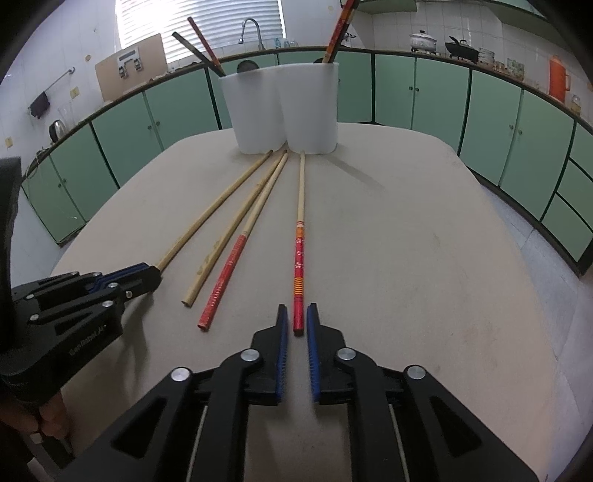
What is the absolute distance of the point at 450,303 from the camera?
0.377 feet

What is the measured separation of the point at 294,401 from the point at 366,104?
217.2 centimetres

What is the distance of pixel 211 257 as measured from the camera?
158 mm

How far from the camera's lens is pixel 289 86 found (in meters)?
0.207

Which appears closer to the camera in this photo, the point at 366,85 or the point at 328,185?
the point at 328,185

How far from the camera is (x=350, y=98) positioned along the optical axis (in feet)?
5.086

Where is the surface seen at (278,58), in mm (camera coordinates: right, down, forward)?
(-123, -1309, 1108)

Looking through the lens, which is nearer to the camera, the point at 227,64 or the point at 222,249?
the point at 222,249

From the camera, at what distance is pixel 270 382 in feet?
0.215

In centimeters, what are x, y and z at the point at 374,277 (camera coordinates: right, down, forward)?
(4.9, 1.5, 13.7)

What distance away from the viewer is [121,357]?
0.356 feet

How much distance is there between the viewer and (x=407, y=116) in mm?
1406

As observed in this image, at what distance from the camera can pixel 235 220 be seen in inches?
7.32

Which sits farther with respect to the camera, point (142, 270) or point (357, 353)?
point (142, 270)

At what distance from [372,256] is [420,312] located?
51 millimetres

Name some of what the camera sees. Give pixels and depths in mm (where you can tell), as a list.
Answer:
- spoon [247, 65]: 190 mm
- reddish chopstick [202, 37]
- floral red chopstick [299, 259]: 149 mm
- red-and-orange chopstick [339, 29]

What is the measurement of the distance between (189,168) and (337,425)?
0.347 metres

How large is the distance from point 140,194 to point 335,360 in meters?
0.340
